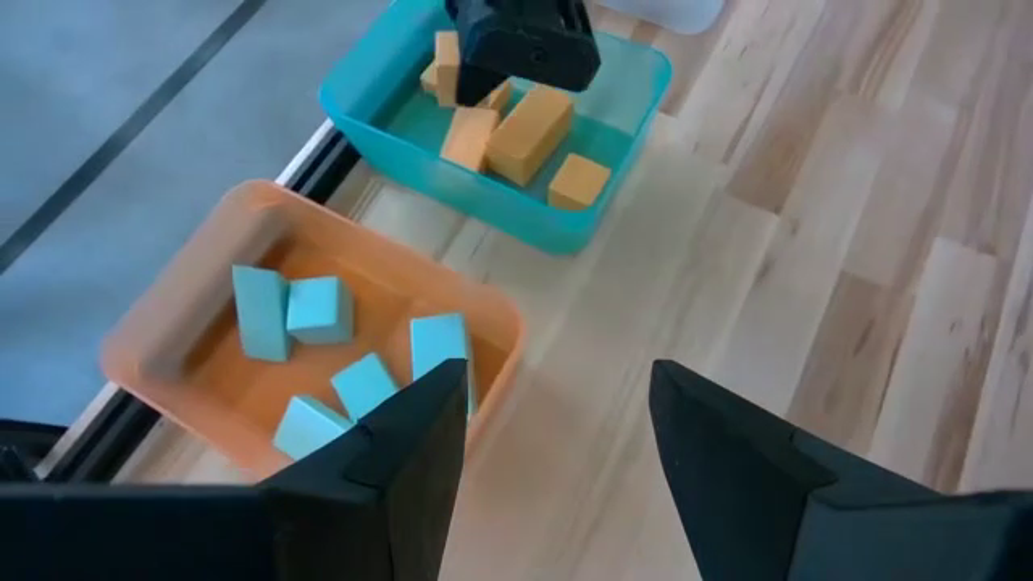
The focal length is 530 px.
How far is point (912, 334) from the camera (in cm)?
29.7
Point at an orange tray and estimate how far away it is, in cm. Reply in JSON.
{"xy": [173, 357], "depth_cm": 29.7}
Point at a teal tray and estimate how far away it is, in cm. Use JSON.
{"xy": [389, 118], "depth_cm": 37.6}
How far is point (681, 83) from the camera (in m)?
0.379
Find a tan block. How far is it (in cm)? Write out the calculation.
Pixel: (528, 136)
Edges: (509, 116), (552, 149)
Apparent span = √((552 - 509)² + (149 - 116)²) = 54 px
True span ≈ 3.5 cm
Depth = focal length · true span / apparent span = 530 · 3.5 / 54 = 34.4 cm
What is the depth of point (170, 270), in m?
0.278
